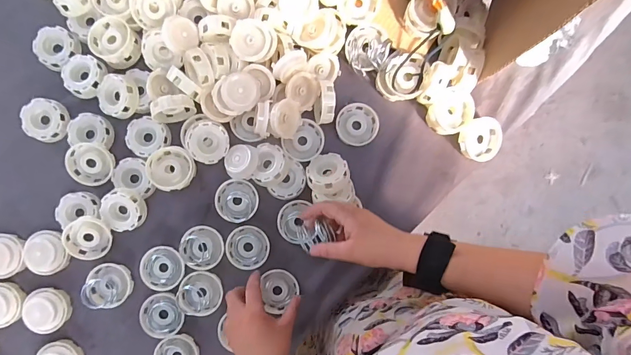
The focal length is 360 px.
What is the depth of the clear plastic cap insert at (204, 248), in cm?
52.8
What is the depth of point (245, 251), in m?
0.525
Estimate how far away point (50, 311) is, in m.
0.494
